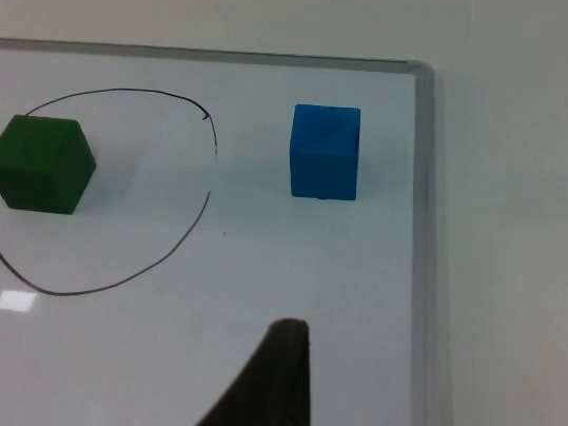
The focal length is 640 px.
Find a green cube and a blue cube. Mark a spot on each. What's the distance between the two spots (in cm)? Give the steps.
Green cube: at (47, 165), depth ≈ 43.4 cm
Blue cube: at (327, 131), depth ≈ 45.6 cm
Offset in the image plane ≈ 18.8 cm
Depth offset = 45.6 − 43.4 = 2.2 cm
Distance = √(offset in the image plane² + depth offset²) = √(18.8² + 2.2²) = 18.9 cm
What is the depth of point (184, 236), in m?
0.456
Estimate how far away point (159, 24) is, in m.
0.628
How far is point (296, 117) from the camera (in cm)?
46.4
